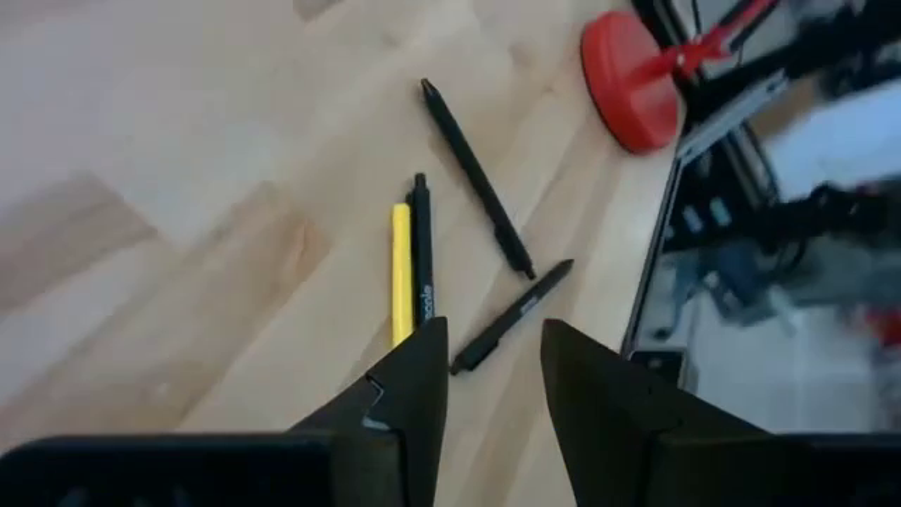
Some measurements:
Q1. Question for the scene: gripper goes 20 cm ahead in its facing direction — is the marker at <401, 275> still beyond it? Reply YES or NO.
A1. NO

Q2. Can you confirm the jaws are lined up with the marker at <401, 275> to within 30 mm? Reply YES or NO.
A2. NO

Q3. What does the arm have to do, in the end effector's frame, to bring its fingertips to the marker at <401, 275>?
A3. left by 3.7 cm; down by 3.2 cm; forward by 11.9 cm

